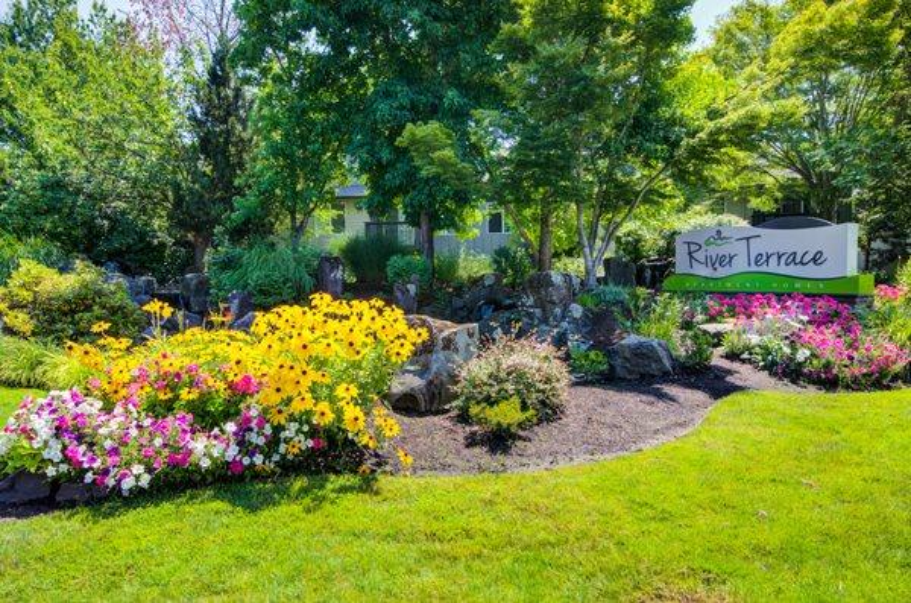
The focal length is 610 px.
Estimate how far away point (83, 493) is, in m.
3.775
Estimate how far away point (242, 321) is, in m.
8.906
